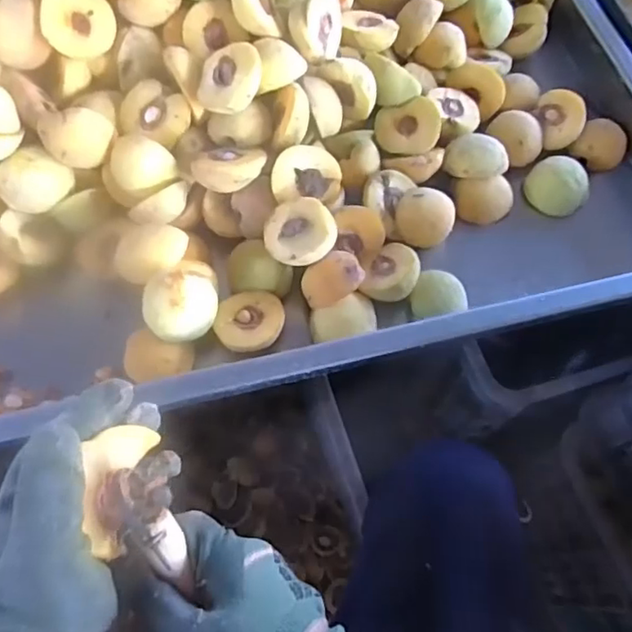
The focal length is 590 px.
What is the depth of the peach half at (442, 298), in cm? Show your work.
Opposite edges: (408, 297), (467, 298)
True size ≈ 5.5 cm
Apparent size = √((467 - 408)² + (298 - 297)²) = 59 px
Depth = focal length · true size / apparent size = 590 · 5.5 / 59 = 55.0 cm
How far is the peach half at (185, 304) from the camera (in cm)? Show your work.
Opposite edges: (141, 302), (218, 302)
True size ≈ 6.3 cm
Apparent size = 218 - 141 = 77 px
Depth = focal length · true size / apparent size = 590 · 6.3 / 77 = 48.3 cm
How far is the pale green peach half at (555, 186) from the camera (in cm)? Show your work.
Opposite edges: (522, 186), (589, 186)
True size ≈ 6.7 cm
Apparent size = 589 - 522 = 67 px
Depth = focal length · true size / apparent size = 590 · 6.7 / 67 = 59.0 cm
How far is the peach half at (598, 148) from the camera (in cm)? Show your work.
Opposite edges: (619, 125), (587, 169)
True size ≈ 5.7 cm
Apparent size = √((619 - 587)² + (169 - 125)²) = 54 px
Depth = focal length · true size / apparent size = 590 · 5.7 / 54 = 62.3 cm
